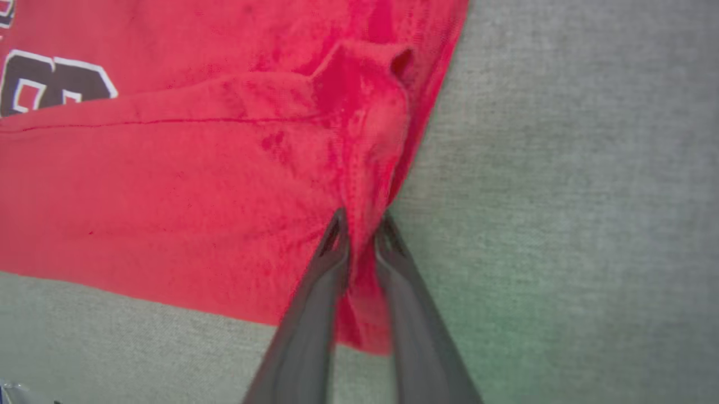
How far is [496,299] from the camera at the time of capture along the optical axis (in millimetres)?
92

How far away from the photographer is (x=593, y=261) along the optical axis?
0.279 ft

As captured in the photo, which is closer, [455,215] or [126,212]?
[455,215]

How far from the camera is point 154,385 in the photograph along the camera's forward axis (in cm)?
12.7

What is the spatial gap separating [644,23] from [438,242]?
0.09 meters

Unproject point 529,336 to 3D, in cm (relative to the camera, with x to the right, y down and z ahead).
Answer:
(5.8, 4.7, 9.1)

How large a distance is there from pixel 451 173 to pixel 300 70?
0.06m

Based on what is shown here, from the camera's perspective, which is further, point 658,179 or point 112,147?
point 112,147

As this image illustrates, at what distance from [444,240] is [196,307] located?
0.11 metres

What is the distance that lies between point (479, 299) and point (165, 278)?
0.12 metres

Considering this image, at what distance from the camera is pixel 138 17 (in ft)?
0.35

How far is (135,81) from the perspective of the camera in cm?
10.9

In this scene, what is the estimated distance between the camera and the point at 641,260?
0.08 metres

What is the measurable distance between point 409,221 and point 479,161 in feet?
0.10

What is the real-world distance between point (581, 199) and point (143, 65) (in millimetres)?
167

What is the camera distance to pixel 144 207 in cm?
11.2

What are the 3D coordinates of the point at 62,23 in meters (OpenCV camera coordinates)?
(-0.131, -0.078, 0.113)

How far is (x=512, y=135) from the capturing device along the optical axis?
8.7cm

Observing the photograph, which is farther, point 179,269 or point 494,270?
point 179,269

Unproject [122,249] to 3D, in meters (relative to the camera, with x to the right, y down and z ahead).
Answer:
(-0.102, 0.022, 0.116)

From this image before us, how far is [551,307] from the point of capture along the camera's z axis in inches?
3.50
